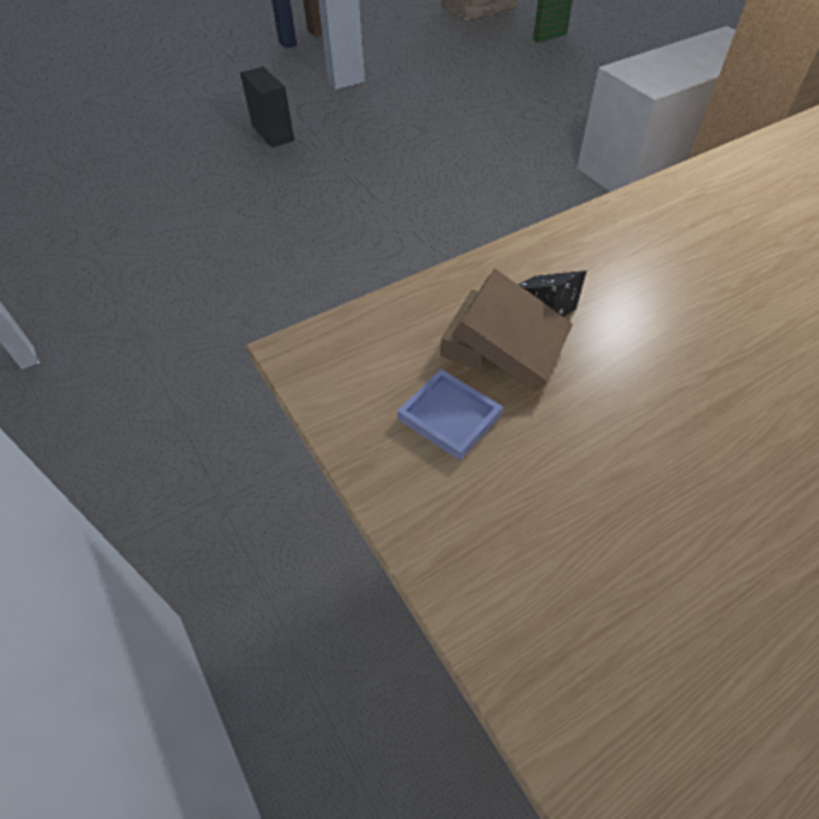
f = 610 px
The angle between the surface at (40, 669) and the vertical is 0 deg.
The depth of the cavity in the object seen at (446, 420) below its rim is 1.1 cm.
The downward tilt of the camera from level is 53 deg.
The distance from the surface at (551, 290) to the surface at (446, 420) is 25.8 cm.
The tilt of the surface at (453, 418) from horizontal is 0 deg.
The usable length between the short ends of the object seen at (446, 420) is 9.1 cm.
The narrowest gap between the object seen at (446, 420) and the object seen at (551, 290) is 19.0 cm.
